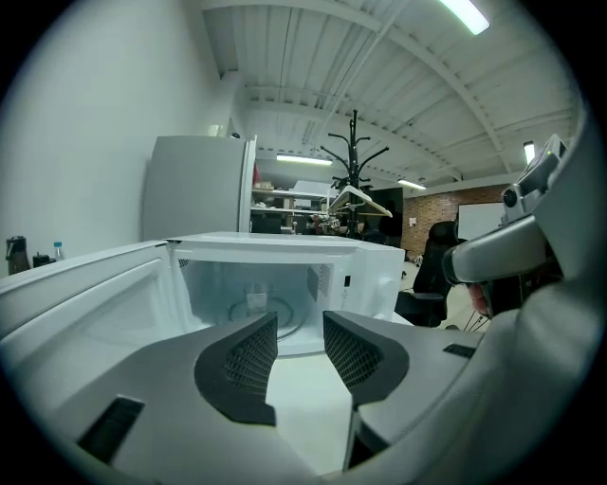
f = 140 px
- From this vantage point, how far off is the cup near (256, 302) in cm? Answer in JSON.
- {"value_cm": 31.3}
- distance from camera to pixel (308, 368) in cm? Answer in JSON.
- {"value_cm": 22.5}
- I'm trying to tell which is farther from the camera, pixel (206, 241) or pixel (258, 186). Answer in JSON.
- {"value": "pixel (258, 186)"}
